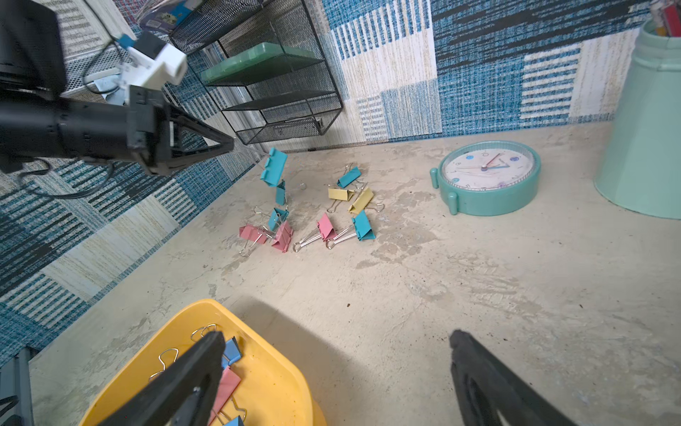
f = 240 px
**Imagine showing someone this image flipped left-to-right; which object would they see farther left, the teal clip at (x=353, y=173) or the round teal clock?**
The round teal clock.

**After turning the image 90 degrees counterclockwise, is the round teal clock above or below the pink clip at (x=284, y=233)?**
Above.

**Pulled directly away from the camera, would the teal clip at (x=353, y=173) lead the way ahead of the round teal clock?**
Yes.

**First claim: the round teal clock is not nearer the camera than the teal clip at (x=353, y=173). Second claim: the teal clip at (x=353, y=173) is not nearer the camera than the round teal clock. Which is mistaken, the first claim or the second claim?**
The first claim.

